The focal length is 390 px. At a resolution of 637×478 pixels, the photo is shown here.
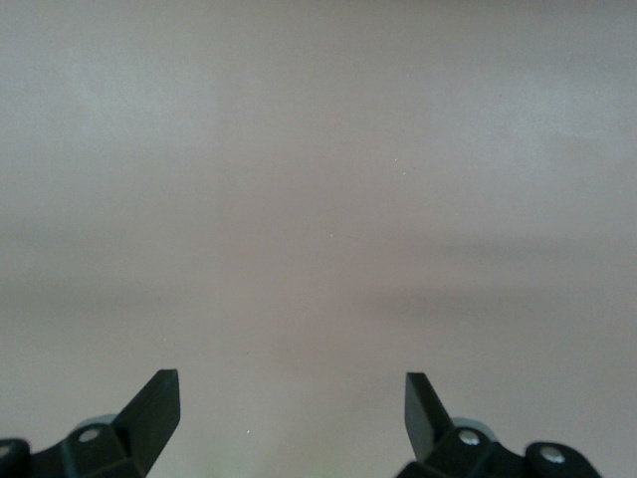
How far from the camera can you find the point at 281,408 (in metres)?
0.617

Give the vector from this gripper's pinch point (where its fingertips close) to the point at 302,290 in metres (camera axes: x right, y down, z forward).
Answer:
(-0.017, 0.014, 0.411)

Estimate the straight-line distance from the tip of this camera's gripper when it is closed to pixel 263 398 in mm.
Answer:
495

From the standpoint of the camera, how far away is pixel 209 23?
497mm

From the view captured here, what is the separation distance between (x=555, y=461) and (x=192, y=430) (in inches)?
25.48

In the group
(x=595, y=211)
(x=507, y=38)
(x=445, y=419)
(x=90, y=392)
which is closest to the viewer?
(x=445, y=419)

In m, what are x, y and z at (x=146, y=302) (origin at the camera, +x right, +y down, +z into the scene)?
(-0.261, 0.093, 0.575)

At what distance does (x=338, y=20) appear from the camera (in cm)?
49.9

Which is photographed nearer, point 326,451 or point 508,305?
point 508,305

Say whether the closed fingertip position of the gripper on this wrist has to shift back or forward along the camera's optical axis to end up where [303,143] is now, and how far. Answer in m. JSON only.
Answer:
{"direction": "forward", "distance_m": 0.367}

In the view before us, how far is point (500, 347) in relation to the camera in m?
0.598

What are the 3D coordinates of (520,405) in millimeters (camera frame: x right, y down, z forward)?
(323, 268, 619)

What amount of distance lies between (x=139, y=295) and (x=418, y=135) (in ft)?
1.529

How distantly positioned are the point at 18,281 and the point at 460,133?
67.5 centimetres

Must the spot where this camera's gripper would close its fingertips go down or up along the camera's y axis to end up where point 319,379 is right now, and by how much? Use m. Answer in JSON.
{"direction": "down", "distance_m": 0.160}

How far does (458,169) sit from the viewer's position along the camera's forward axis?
541mm

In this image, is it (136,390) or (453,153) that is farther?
(136,390)

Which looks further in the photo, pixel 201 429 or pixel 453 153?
pixel 201 429

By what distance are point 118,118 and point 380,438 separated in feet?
2.060

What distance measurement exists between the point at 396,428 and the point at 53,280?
580 millimetres

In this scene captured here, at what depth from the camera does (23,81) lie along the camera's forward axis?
508 mm

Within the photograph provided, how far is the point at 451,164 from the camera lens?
0.540 m

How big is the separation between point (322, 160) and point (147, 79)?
25.7cm

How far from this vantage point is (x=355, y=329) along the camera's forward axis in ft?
1.933

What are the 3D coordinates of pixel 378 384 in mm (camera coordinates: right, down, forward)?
(92, 229, 610)

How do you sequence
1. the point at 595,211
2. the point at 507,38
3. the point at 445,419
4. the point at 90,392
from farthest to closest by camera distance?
the point at 90,392
the point at 595,211
the point at 507,38
the point at 445,419

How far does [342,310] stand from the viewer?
58.3cm
